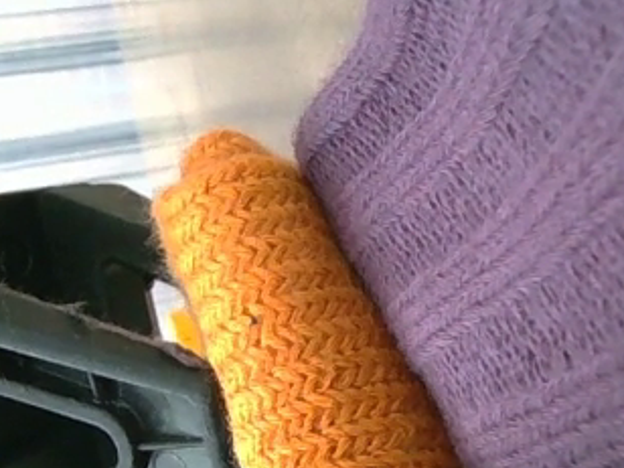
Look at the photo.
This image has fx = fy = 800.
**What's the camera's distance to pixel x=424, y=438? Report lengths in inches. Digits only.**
2.8

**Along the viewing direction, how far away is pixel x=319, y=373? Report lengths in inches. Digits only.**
3.0

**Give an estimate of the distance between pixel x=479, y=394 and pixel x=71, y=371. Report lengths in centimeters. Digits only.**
6.5

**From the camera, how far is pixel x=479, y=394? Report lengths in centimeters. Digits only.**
6.6

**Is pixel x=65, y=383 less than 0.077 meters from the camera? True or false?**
False.

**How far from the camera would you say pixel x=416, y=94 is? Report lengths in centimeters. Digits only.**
7.1

